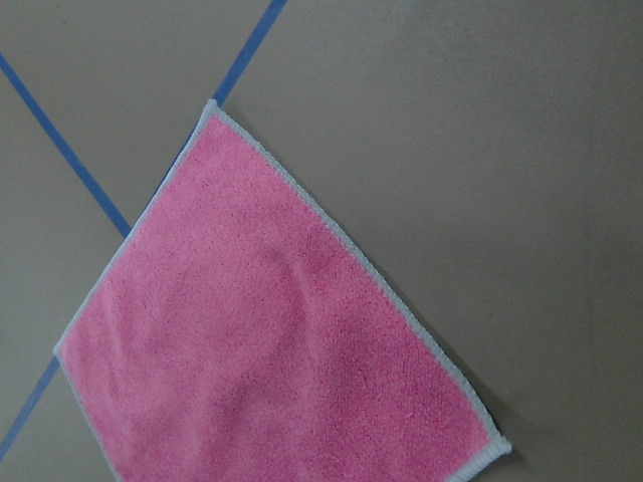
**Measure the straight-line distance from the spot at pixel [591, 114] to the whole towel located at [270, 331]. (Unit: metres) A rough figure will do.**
Approx. 0.19 metres.

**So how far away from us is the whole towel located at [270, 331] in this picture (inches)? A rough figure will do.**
Approx. 10 inches.

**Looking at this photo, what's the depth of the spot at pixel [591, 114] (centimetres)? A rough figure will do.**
Approx. 19 centimetres.

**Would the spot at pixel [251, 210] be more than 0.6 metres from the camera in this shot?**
Nope.

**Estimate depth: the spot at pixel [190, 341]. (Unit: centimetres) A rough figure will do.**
Approx. 29 centimetres.

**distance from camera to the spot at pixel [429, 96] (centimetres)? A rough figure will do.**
Approx. 23 centimetres.

